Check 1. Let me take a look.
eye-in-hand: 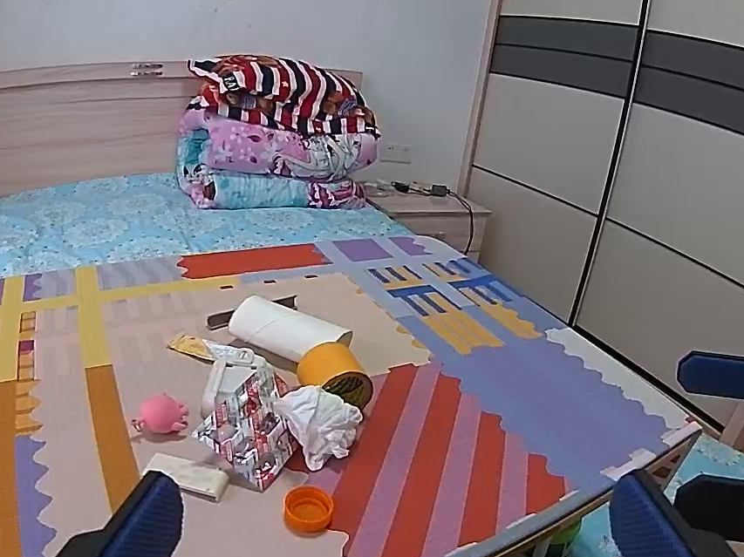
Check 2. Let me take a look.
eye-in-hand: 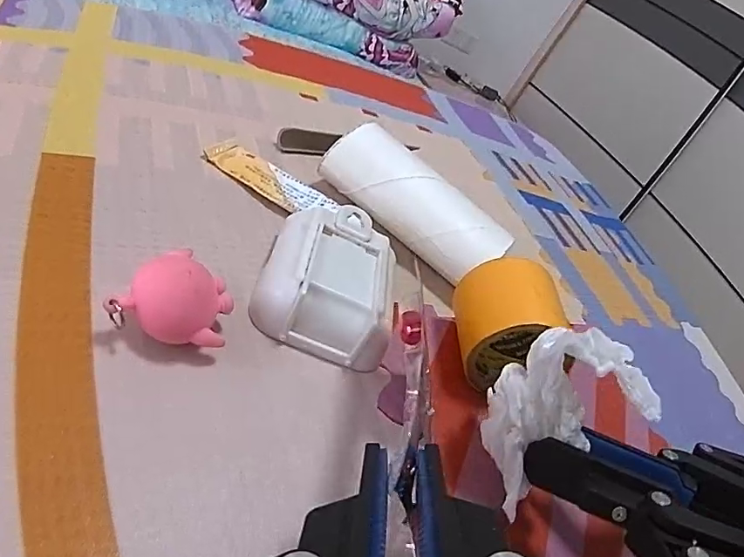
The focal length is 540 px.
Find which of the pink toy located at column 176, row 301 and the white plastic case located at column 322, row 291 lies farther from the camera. the white plastic case
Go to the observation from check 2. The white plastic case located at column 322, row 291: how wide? about 5.0 cm
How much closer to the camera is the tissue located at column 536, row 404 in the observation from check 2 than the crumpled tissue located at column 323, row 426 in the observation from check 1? 18.9 cm
